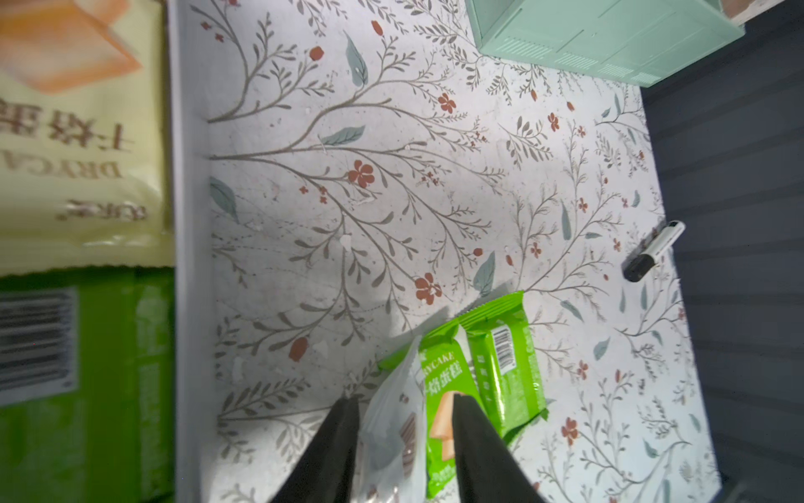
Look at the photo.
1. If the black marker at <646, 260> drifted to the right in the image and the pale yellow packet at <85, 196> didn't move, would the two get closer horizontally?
no
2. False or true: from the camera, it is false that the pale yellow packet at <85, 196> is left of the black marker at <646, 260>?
false
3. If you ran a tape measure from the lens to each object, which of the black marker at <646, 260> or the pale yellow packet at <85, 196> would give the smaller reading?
the pale yellow packet
